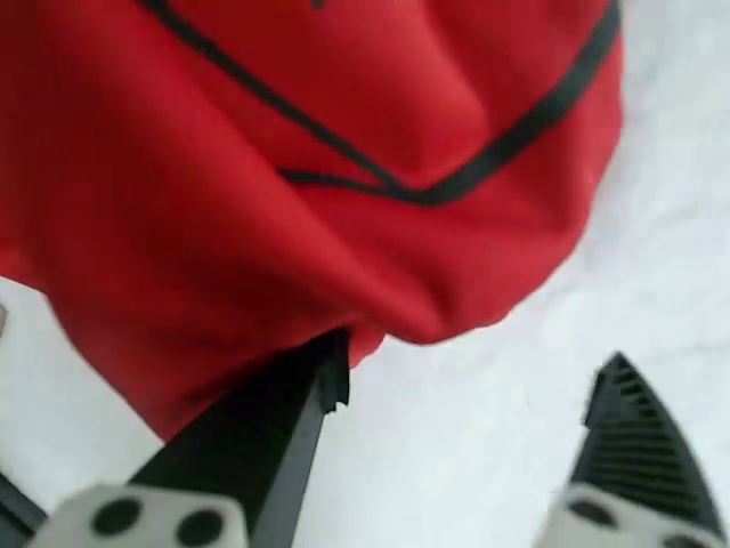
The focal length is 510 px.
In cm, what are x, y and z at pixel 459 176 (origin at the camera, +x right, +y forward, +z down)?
(1.9, 11.6, -2.2)

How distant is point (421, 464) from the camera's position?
0.164 meters

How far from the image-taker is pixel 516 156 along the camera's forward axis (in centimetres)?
11.3

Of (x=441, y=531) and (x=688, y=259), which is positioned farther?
(x=441, y=531)

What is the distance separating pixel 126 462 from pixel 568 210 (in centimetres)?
15.6

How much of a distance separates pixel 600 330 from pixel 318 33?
10.1 cm

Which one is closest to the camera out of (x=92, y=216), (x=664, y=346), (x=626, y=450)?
(x=626, y=450)

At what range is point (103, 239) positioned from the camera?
114mm

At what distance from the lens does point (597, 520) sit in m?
0.073

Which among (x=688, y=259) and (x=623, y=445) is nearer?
(x=623, y=445)

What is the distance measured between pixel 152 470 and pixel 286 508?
0.080 feet

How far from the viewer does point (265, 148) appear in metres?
0.114

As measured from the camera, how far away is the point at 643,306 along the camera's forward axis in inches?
5.24

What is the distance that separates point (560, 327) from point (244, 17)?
105 millimetres

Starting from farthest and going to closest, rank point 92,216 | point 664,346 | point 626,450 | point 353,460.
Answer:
point 353,460
point 664,346
point 92,216
point 626,450

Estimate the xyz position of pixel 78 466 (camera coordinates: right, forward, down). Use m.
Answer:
(-0.099, 0.171, 0.063)

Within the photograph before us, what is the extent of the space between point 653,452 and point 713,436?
8.6cm

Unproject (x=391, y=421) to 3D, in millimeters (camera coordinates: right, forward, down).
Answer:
(5, 156, 45)

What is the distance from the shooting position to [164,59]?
0.103 m

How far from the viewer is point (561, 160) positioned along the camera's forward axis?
4.38 inches

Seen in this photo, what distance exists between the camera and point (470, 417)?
0.154 meters

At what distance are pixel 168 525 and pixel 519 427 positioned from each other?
0.112 m
